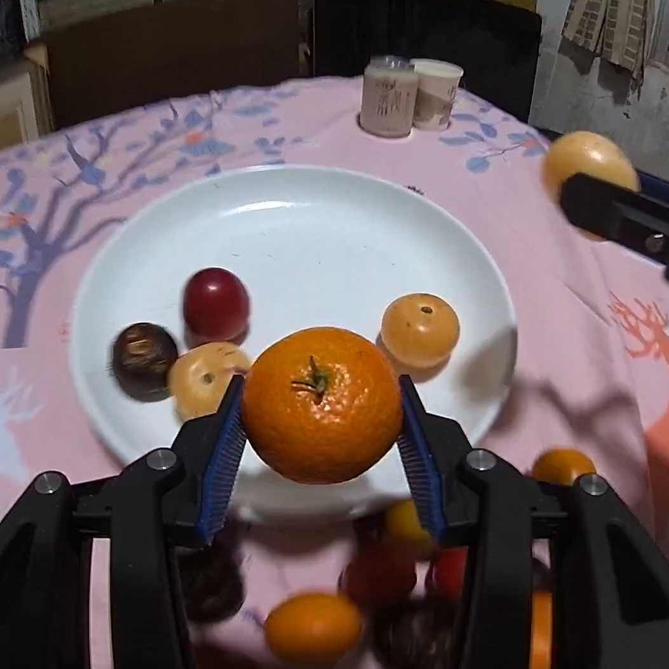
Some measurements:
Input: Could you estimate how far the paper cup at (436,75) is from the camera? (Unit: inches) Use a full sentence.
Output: Looking through the camera, the paper cup at (436,75) is about 16 inches away.
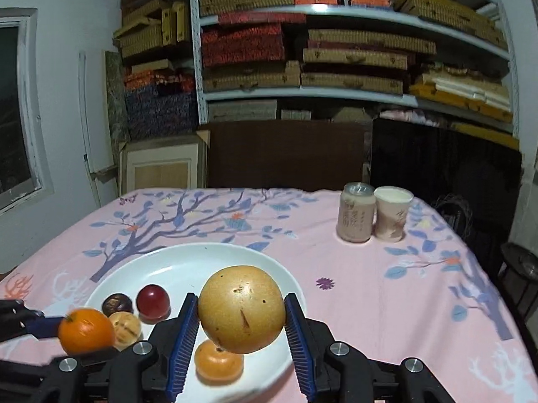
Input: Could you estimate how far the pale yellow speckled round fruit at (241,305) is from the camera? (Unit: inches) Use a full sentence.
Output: Looking through the camera, the pale yellow speckled round fruit at (241,305) is about 4 inches away.
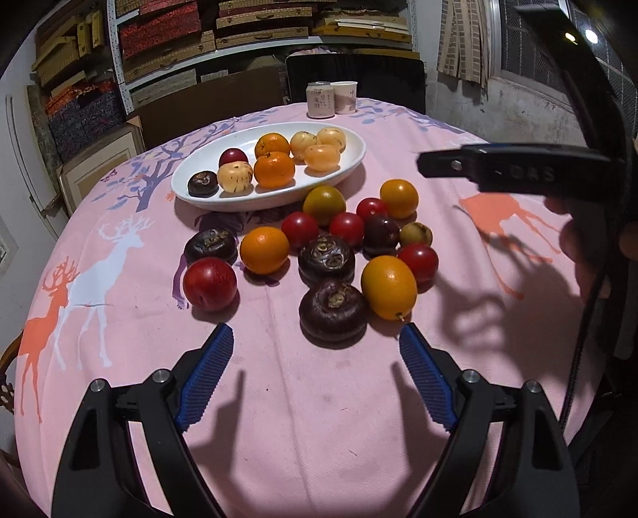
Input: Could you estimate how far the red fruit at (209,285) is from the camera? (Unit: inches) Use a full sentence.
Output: Looking through the camera, the red fruit at (209,285) is about 6 inches away.
